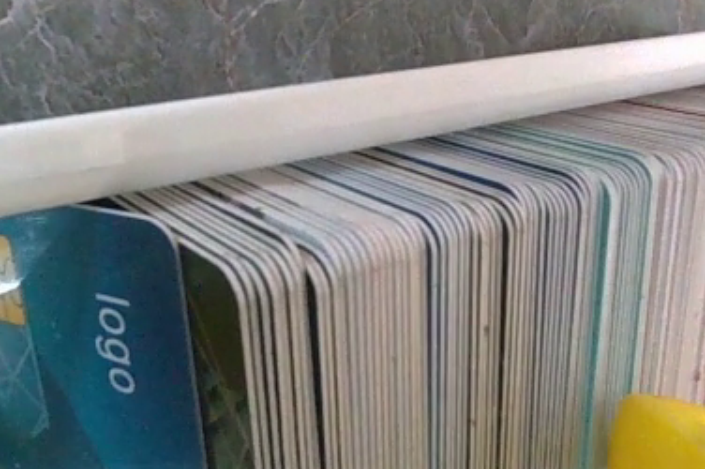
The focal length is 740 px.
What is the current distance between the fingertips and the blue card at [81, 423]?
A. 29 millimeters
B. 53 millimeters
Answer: A. 29 millimeters
